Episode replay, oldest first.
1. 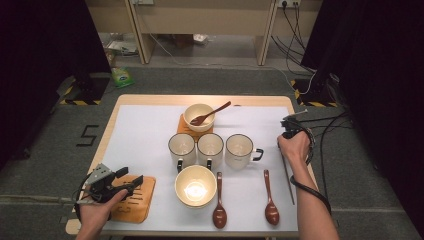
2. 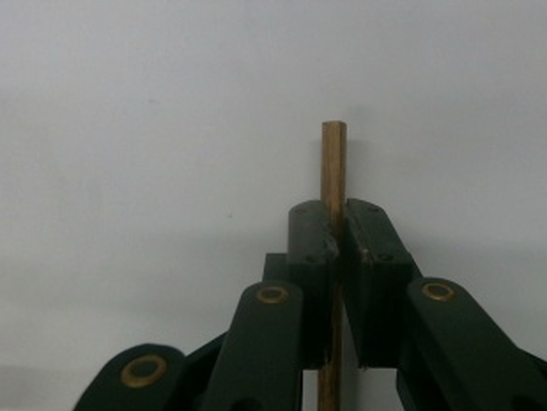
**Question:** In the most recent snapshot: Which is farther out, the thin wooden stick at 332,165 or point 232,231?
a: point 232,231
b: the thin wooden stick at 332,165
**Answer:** a: point 232,231

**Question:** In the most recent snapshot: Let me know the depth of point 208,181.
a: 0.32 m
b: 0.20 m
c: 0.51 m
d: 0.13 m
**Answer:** d: 0.13 m

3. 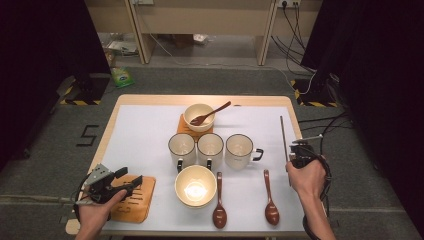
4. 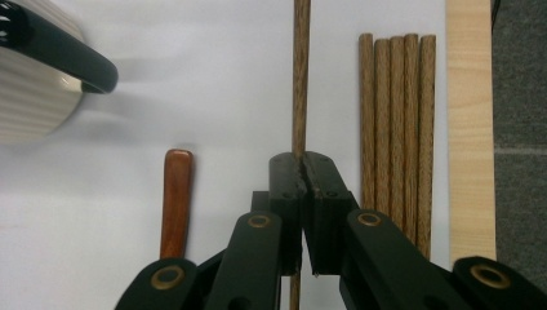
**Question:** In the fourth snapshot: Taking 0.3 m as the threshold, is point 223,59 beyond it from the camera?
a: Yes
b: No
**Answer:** b: No

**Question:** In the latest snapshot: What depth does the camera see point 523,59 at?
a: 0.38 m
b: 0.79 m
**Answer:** b: 0.79 m

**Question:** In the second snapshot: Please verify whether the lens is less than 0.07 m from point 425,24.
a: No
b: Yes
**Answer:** a: No

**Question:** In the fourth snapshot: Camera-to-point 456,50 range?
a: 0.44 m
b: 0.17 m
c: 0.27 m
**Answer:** b: 0.17 m

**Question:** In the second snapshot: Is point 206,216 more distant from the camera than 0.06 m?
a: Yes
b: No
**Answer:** a: Yes

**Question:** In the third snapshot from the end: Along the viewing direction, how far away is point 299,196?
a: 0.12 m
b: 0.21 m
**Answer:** a: 0.12 m

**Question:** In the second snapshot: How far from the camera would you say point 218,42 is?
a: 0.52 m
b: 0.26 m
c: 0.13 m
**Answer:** c: 0.13 m

